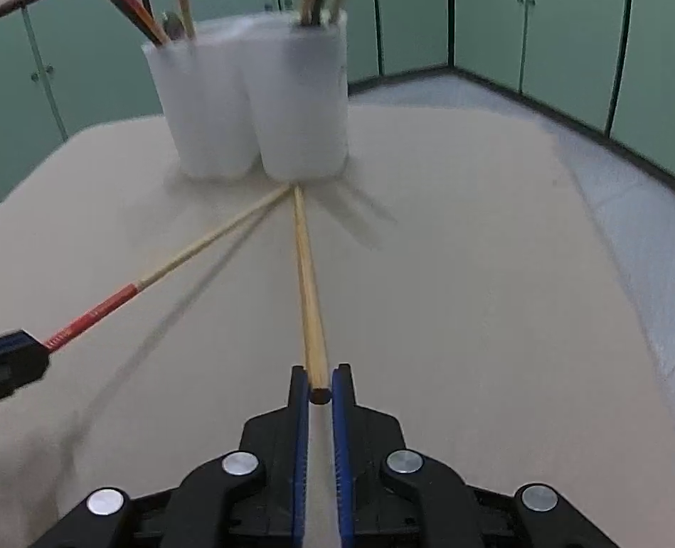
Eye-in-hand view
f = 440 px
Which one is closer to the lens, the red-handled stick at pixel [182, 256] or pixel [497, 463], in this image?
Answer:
Of the red-handled stick at pixel [182, 256] and pixel [497, 463], the one in front from the camera's view is pixel [497, 463].
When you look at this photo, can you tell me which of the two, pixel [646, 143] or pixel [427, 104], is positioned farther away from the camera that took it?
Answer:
Of pixel [646, 143] and pixel [427, 104], the one farther from the camera is pixel [427, 104].
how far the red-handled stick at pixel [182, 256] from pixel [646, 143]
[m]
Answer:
The red-handled stick at pixel [182, 256] and pixel [646, 143] are 1.57 m apart.
